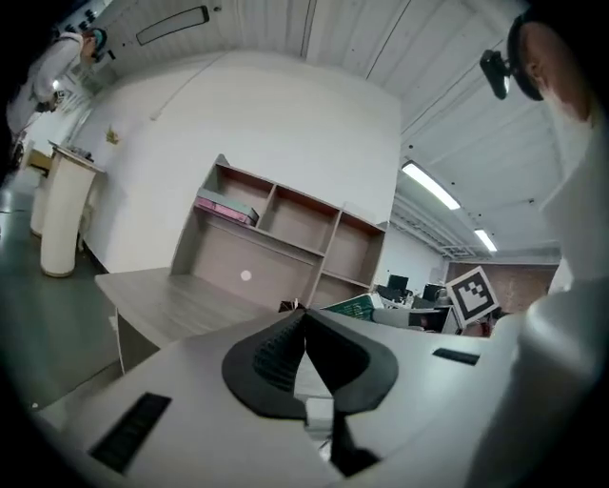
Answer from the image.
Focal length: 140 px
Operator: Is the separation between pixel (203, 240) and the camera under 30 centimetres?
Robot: no
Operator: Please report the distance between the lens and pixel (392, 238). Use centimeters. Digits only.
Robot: 371.7
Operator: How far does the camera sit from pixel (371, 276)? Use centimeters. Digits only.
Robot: 62.9
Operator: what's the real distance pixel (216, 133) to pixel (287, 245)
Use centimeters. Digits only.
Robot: 83.0
